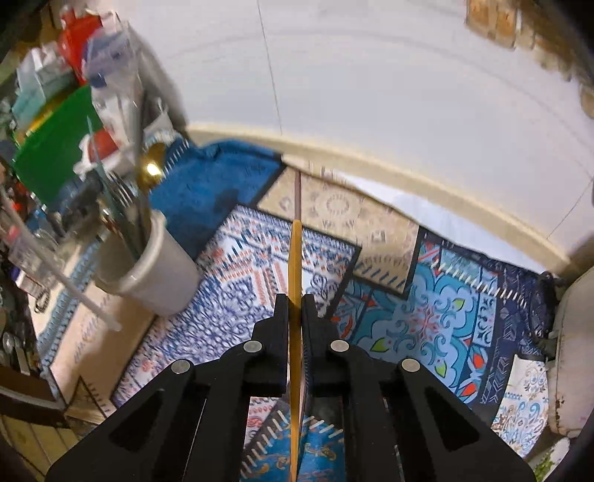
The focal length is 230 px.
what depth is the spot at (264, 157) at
34.2 centimeters from the camera.
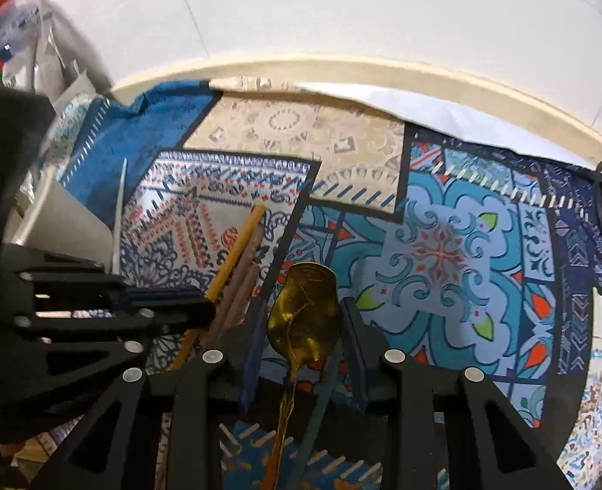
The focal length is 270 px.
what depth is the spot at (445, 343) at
12.8 centimeters from the camera.
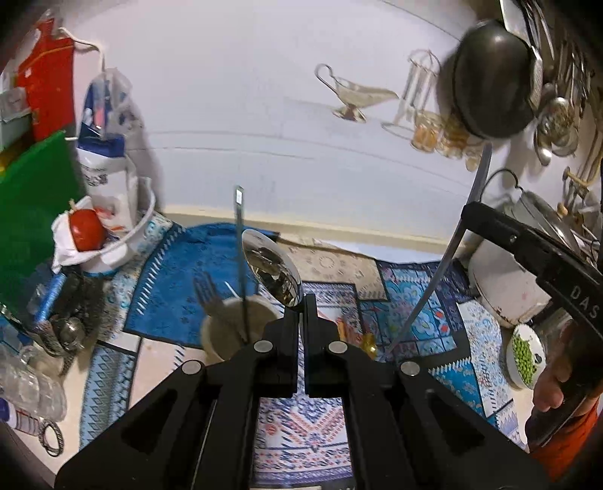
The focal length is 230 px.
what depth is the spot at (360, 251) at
45.9 centimeters from the camera.
